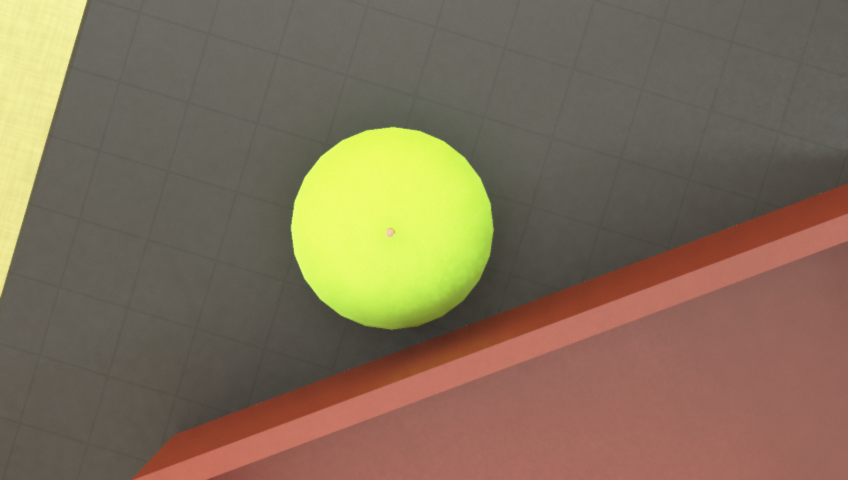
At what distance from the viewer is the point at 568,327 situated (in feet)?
1.389

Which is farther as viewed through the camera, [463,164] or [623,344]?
[623,344]

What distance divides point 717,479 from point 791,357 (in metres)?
0.046

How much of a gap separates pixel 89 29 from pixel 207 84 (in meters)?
0.042

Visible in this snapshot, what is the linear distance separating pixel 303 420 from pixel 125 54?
0.145 metres

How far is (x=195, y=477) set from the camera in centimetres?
42.5

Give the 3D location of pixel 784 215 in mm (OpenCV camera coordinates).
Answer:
(111, -8, 474)

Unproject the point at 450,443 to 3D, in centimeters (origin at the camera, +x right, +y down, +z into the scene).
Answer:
(0.9, 6.6, 49.7)

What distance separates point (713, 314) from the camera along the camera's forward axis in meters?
0.495

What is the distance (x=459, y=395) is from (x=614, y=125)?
10.1 cm

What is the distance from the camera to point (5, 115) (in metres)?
1.349

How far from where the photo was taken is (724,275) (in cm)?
42.3

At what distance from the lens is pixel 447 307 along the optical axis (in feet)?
1.506

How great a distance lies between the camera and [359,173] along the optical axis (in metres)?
0.445

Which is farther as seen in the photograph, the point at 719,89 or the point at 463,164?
the point at 719,89

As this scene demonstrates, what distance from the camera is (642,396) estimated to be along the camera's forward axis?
1.629ft

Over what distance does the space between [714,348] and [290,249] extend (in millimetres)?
141

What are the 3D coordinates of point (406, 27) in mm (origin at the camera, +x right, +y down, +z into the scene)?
(-6, -68, 494)

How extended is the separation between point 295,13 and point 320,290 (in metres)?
0.096

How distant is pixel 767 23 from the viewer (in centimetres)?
49.4
